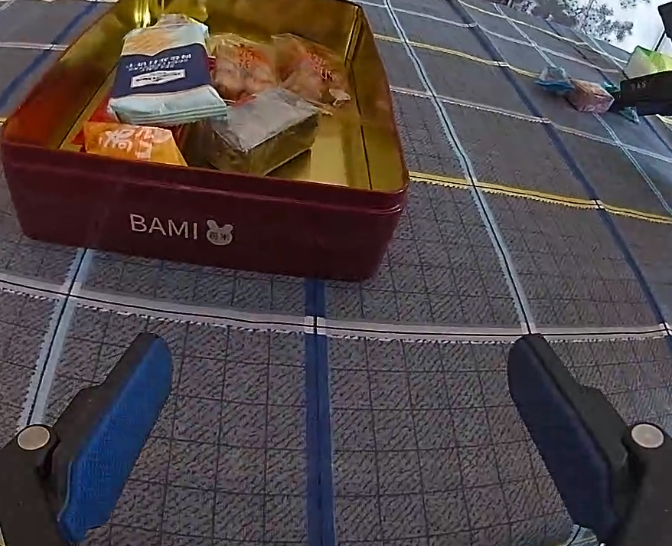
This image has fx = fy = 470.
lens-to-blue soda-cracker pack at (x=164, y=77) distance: 0.223 metres
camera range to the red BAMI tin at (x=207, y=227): 0.183 metres
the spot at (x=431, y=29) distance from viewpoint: 0.473 metres
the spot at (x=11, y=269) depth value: 0.173 metres
